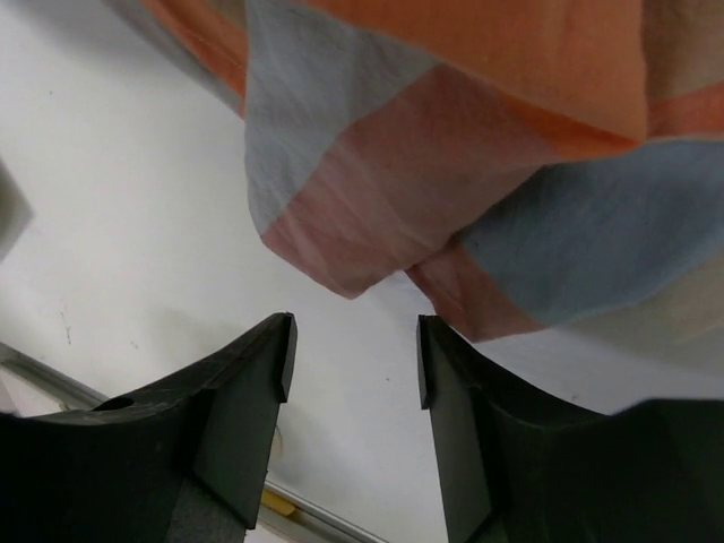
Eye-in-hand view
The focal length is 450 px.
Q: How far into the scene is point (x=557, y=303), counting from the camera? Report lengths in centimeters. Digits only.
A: 12.3
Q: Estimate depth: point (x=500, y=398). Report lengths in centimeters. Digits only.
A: 8.0
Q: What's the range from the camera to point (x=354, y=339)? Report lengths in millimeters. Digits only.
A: 201
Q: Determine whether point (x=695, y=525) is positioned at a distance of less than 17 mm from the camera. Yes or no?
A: No
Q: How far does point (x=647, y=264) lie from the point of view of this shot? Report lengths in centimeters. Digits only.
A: 10.7
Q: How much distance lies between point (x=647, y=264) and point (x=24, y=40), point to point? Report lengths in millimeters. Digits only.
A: 322
